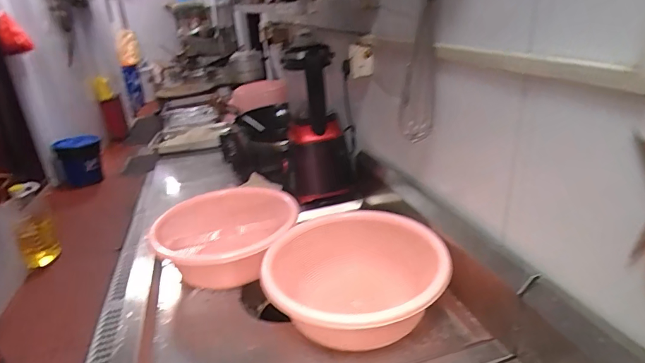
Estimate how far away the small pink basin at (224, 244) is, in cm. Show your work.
Endpoints: (148, 240), (299, 210)
True size ~ 37.9 cm
Size in the image = sqrt((299 - 148)**2 + (240 - 210)**2) = 154 px
Focal length ~ 410 px
Distance from the camera = focal length * true size / size in the image = 410 * 37.9 / 154 = 100.9 cm
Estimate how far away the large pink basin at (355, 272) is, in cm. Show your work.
Endpoints: (259, 279), (451, 278)
True size ~ 38.6 cm
Size in the image = sqrt((451 - 259)**2 + (279 - 278)**2) = 192 px
Distance from the camera = focal length * true size / size in the image = 410 * 38.6 / 192 = 82.4 cm
